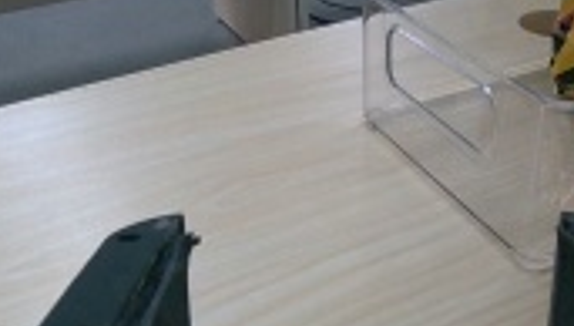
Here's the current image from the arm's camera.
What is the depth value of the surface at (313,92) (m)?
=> The depth is 0.445 m.
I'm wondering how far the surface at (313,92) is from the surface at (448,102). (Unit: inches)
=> My estimate is 4.3 in.
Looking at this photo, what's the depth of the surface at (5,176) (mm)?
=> The surface at (5,176) sits about 384 mm away.
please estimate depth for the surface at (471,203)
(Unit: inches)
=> It's about 13.0 in away.
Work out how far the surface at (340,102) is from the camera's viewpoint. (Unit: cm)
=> Roughly 43.2 cm.
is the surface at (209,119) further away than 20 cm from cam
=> yes
